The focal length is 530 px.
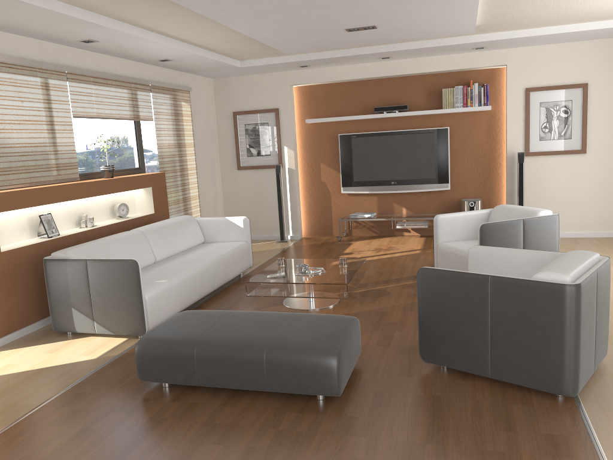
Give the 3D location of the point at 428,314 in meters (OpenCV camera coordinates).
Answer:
(0.75, 0.51, 3.25)

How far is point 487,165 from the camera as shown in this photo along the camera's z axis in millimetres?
7477

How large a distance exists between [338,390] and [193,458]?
2.74 feet

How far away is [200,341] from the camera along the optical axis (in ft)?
10.3

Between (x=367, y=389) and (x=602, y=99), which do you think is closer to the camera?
(x=367, y=389)

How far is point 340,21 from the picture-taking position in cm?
480

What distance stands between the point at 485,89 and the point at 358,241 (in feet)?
8.86

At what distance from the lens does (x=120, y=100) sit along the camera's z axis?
589 centimetres

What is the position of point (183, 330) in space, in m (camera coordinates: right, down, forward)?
(-0.76, 0.63, 3.29)

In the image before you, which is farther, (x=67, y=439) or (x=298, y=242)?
(x=298, y=242)

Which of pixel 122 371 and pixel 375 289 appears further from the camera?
pixel 375 289

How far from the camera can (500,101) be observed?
7293 millimetres

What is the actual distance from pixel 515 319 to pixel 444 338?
1.53 ft

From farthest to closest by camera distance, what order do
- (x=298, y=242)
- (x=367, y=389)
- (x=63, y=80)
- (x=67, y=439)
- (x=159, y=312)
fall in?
1. (x=298, y=242)
2. (x=63, y=80)
3. (x=159, y=312)
4. (x=367, y=389)
5. (x=67, y=439)

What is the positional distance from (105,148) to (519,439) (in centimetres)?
520

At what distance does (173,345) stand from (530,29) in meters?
5.38

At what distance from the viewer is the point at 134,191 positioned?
6397mm

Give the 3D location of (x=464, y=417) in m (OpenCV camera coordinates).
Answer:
(0.81, 0.97, 2.74)

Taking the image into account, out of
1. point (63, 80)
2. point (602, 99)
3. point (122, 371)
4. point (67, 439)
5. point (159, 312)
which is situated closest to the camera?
point (67, 439)

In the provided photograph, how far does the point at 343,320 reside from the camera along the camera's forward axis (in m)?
3.31

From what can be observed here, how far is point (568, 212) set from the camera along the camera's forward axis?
7.06 metres

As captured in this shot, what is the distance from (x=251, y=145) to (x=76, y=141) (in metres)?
3.00

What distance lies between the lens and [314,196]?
8256 millimetres
